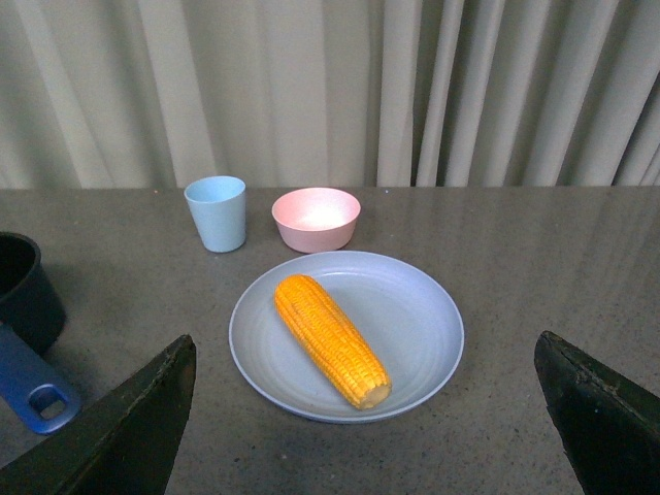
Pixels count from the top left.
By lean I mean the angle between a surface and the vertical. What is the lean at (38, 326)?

5°

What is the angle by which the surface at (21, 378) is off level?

2°

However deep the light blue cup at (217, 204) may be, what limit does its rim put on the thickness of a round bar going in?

7cm

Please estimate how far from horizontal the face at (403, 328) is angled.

1°

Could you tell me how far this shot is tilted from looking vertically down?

57°

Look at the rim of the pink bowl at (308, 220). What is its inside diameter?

11cm

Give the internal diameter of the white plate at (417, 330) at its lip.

21cm

